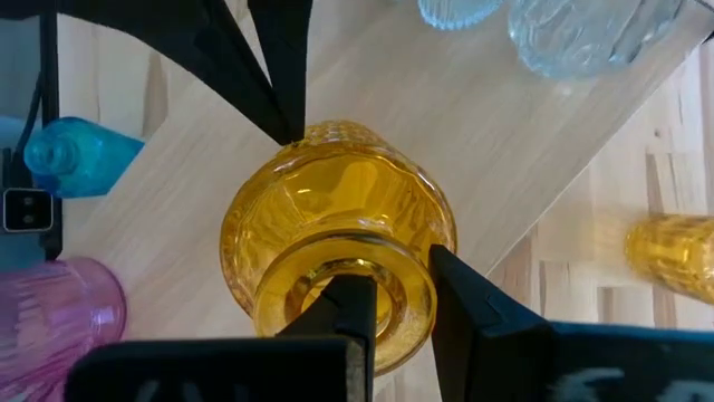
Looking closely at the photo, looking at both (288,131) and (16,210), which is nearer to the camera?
(288,131)

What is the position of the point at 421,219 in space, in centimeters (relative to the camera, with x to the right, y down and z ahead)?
(1.6, 0.5, 10.6)

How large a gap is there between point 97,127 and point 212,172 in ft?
0.59

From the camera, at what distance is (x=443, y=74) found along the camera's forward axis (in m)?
0.19

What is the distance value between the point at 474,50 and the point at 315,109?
0.09m

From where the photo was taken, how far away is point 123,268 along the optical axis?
0.22m

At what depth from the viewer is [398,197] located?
0.337 ft

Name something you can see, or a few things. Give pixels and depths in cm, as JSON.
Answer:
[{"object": "yellow vase", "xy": [335, 262], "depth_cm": 8.4}]

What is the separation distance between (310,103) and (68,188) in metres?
0.25

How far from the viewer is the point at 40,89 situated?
40.3cm

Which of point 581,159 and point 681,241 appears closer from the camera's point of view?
point 581,159

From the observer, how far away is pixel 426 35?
19.5 cm

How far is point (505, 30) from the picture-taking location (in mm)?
189

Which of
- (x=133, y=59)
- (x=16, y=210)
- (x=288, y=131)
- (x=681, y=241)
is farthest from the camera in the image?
(x=133, y=59)

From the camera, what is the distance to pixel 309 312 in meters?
0.07

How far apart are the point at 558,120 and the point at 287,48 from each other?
14.9 centimetres

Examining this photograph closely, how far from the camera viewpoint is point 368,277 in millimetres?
84

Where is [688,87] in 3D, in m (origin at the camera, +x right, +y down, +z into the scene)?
(0.273, -0.096, 0.303)
